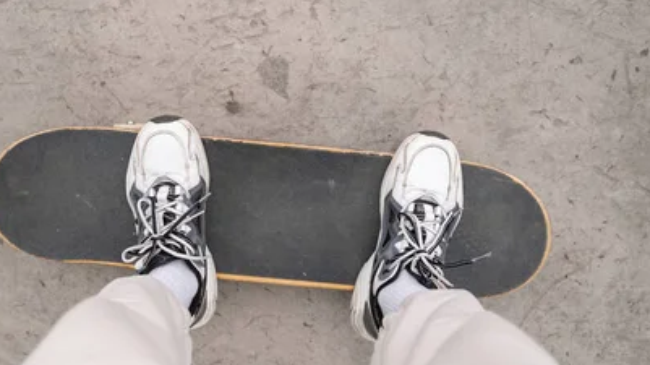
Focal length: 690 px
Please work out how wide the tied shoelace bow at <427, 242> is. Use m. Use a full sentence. From the image, the width of the tied shoelace bow at <427, 242> is estimated at 0.119 m.
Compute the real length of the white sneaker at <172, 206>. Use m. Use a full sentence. The estimate for the length of the white sneaker at <172, 206> is 0.286 m.
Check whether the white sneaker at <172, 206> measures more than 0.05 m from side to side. Yes
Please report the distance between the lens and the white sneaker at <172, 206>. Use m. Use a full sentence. The distance between the lens and the white sneaker at <172, 206> is 0.929 m.
